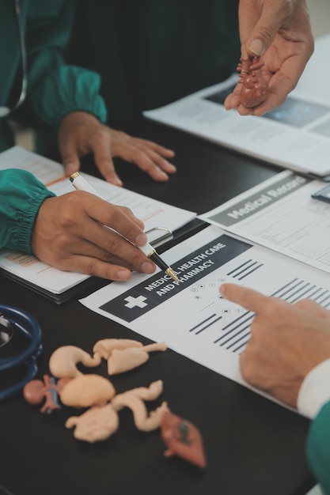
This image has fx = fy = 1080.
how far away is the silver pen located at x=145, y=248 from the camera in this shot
Roughly 924 millimeters
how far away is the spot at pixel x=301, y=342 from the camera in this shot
Roughly 789 millimeters
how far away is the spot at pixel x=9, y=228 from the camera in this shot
Roughly 952 millimeters
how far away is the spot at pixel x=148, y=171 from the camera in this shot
Roughly 1098 millimeters
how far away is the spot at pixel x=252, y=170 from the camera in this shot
Roughly 1106 millimeters
